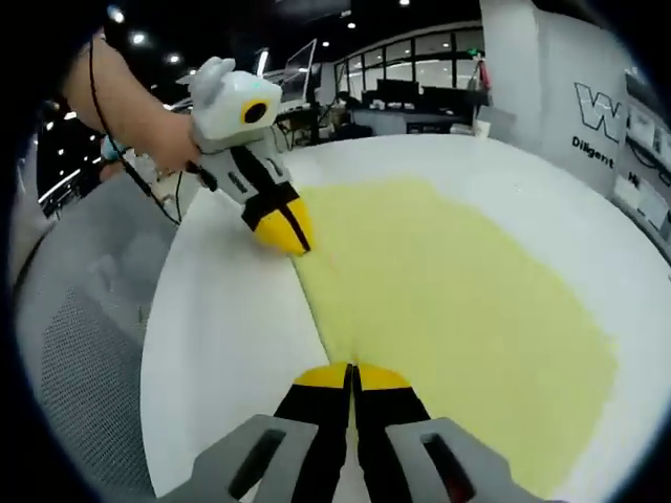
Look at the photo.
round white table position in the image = (x=220, y=325)
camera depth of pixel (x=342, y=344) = 13.5 cm
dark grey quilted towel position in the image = No dark grey quilted towel visible
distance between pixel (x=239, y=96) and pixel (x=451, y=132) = 237.6 cm
